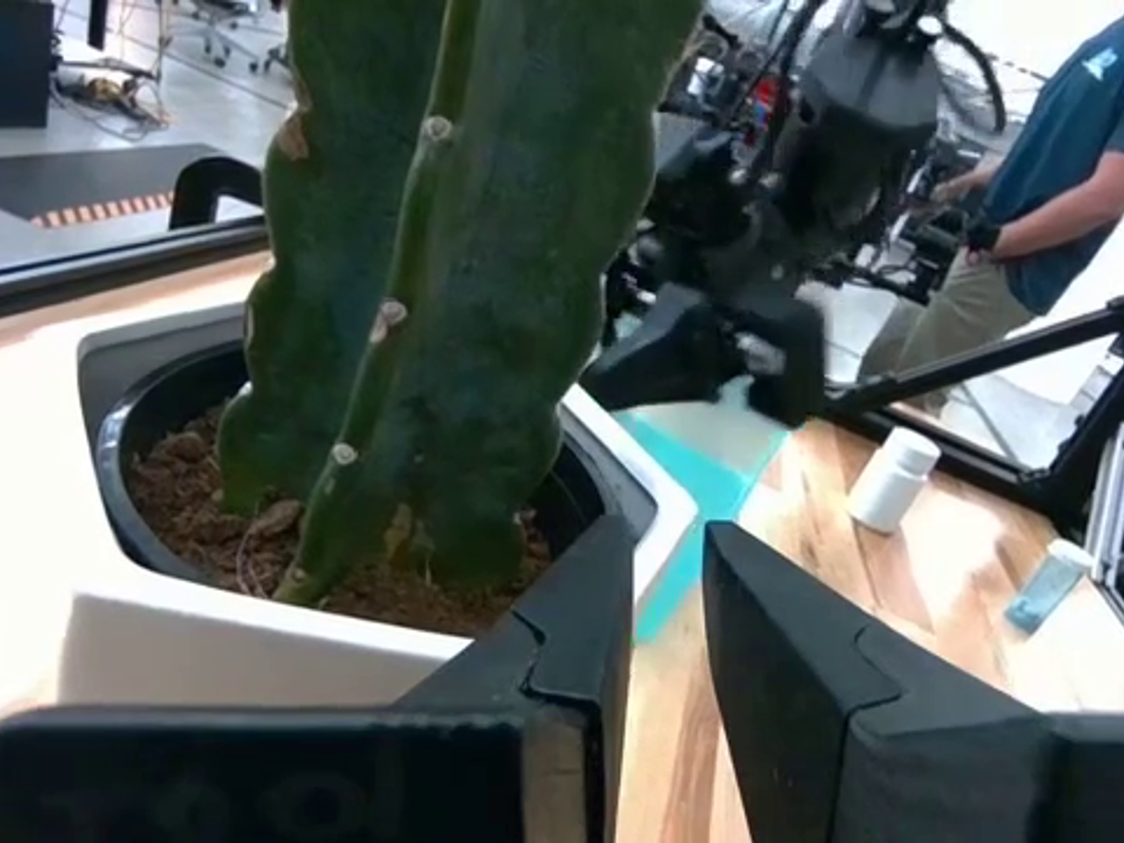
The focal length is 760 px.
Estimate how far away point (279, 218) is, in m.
0.141
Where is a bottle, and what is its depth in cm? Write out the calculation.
Location: (1064, 565)
Opposite edges: (1011, 623), (1078, 547)
Span in pixels = √((1078 − 1011)² + (623 − 547)²) = 101 px
True span ≈ 6.8 cm
Distance from the camera = focal length × true span ÷ span in pixels = 760 × 6.8 ÷ 101 = 51.2 cm
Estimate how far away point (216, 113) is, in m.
3.686
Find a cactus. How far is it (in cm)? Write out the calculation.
Location: (420, 340)
Opposite edges: (278, 264), (601, 319)
Span in pixels = √((601 − 278)² + (319 − 264)²) = 328 px
True span ≈ 6.3 cm
Distance from the camera = focal length × true span ÷ span in pixels = 760 × 6.3 ÷ 328 = 14.6 cm
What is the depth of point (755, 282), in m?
0.369
